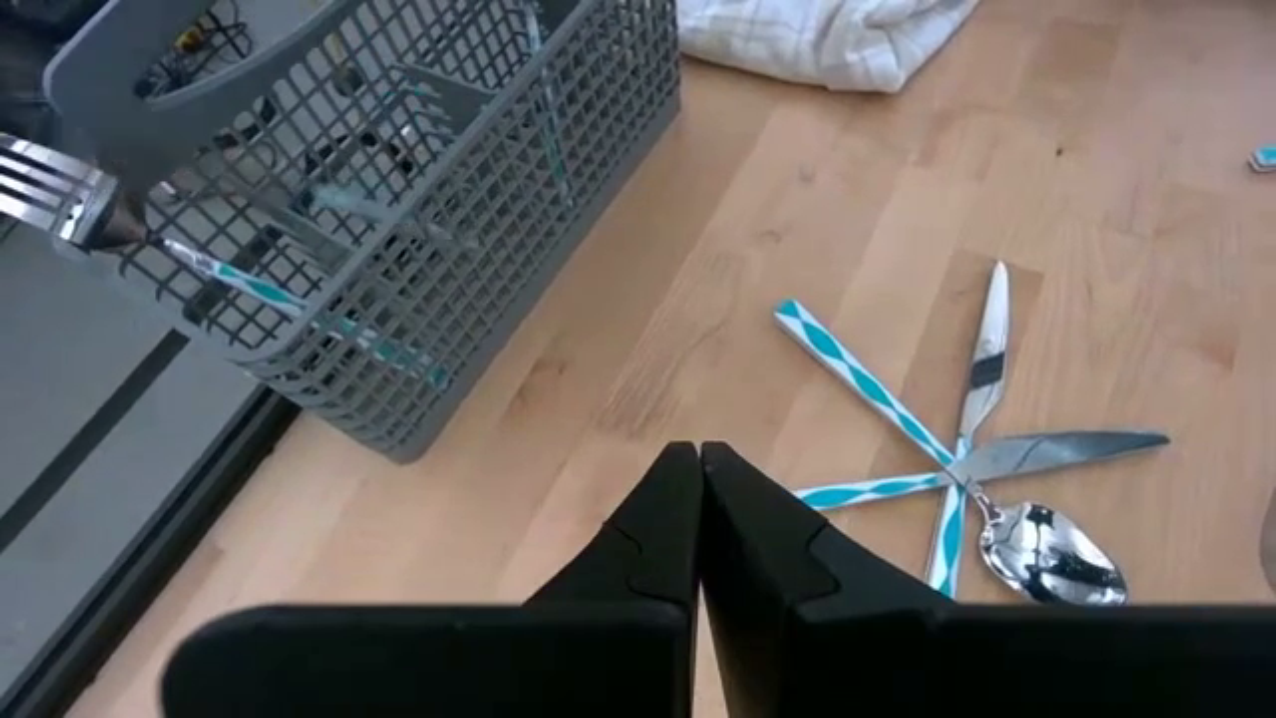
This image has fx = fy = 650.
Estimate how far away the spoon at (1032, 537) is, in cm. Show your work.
Actual span ≈ 3.9 cm
Edge pixels: (1009, 584), (1047, 508)
Apparent span = √((1047 − 1009)² + (584 − 508)²) = 85 px
Distance = focal length × actual span ÷ apparent span = 650 × 3.9 ÷ 85 = 29.8 cm
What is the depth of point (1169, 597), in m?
0.276
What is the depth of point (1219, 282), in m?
0.339
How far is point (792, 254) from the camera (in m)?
0.383
